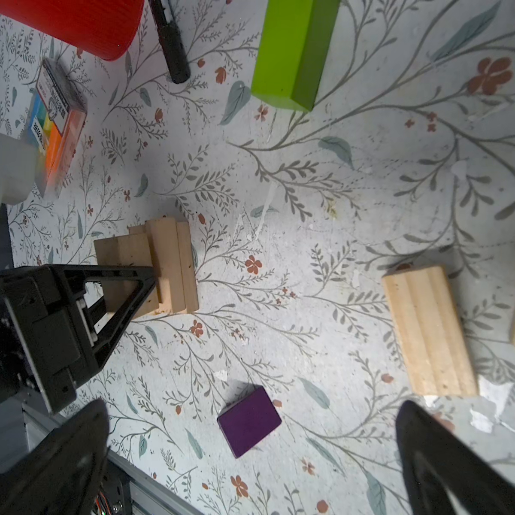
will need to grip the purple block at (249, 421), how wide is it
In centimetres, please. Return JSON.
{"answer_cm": 4.1}

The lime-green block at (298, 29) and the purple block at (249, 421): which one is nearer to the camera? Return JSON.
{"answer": "lime-green block"}

